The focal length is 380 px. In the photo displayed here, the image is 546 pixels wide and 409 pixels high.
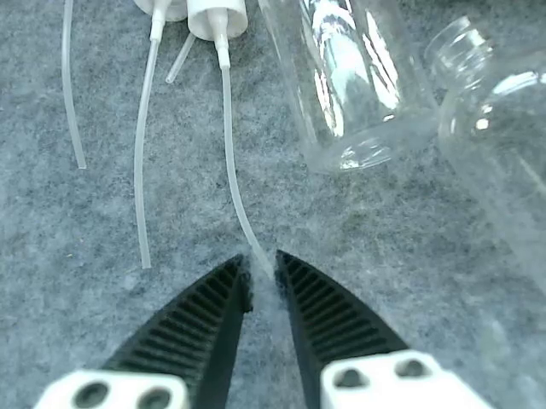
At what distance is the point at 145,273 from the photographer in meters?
0.154

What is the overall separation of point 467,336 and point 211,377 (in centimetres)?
8.7

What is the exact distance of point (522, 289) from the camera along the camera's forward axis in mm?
125

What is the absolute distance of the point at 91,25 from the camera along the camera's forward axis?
17.9 cm

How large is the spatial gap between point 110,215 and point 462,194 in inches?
5.37

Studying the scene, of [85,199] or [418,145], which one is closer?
[418,145]

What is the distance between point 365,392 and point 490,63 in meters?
0.125

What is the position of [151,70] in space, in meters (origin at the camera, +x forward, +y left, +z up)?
(0.168, 0.052, 0.057)

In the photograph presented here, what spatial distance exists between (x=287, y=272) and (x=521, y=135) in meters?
0.094

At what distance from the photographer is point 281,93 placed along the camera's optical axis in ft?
0.504

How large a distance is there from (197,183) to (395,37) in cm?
9.5

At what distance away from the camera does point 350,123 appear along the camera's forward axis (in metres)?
0.144

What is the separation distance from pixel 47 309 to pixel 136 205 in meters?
0.057

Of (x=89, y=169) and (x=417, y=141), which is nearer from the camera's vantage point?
(x=417, y=141)

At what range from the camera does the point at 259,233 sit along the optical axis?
0.480ft

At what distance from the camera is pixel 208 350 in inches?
3.45

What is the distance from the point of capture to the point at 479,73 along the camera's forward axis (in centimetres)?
14.0

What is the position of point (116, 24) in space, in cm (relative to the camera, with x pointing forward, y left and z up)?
(17.6, 7.1, 8.1)

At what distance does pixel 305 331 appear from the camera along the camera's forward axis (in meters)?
0.093

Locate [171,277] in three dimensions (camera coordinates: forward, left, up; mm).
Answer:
(151, 39, -29)
